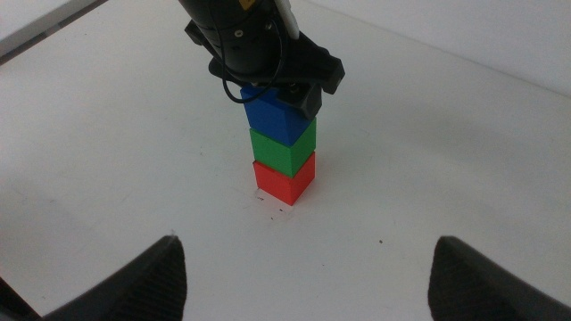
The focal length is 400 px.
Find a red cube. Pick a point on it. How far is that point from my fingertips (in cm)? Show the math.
Where the fingertips would meet: pixel (308, 267), depth ≈ 11.9 cm
Red cube: pixel (285, 181), depth ≈ 43.8 cm
Ahead = object depth - fingertip depth = 43.8 - 11.9 = 31.9 cm
Right of the fingertips ≈ -0.7 cm
Down from the fingertips ≈ -0.8 cm
Straight-line distance = √(ahead² + right² + down²) = √(31.9² + (-0.7)² + (-0.8)²) = 31.9 cm
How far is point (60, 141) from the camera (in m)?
0.544
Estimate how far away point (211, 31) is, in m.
0.263
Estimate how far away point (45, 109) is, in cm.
58.1
